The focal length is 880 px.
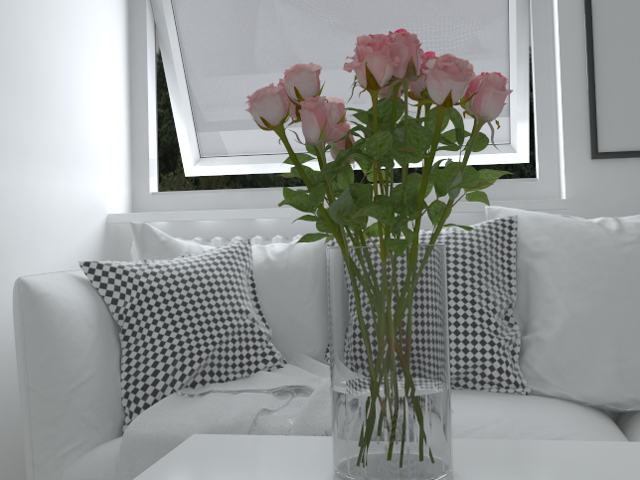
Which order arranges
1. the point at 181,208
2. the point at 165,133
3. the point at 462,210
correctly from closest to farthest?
1. the point at 462,210
2. the point at 181,208
3. the point at 165,133

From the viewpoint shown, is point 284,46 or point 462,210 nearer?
point 462,210

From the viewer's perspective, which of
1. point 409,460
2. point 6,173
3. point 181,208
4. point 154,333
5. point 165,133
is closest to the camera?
point 409,460

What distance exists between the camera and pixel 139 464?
1725 mm

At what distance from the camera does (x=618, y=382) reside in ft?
6.65

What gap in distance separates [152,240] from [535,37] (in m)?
1.39

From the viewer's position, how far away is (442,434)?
1167mm

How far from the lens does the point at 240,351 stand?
2.13 meters

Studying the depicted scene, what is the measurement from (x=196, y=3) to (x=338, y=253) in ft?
6.98

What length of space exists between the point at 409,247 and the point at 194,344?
3.39 ft

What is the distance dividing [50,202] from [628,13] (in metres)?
1.77

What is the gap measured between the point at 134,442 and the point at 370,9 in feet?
5.94

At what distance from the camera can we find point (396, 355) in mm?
1138

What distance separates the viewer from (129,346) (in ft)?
6.71

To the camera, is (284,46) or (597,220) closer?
(597,220)

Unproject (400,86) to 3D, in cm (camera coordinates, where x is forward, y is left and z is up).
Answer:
(125, -11, 22)

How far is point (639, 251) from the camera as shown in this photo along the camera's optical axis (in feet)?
7.10

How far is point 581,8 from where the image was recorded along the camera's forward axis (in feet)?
8.65

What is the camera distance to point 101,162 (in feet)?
9.11

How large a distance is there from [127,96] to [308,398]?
61.6 inches

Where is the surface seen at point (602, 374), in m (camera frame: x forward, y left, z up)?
(2.04, -0.64, -0.30)

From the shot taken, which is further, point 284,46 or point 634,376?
point 284,46

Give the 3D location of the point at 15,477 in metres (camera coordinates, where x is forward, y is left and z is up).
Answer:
(2.23, 0.76, -0.59)
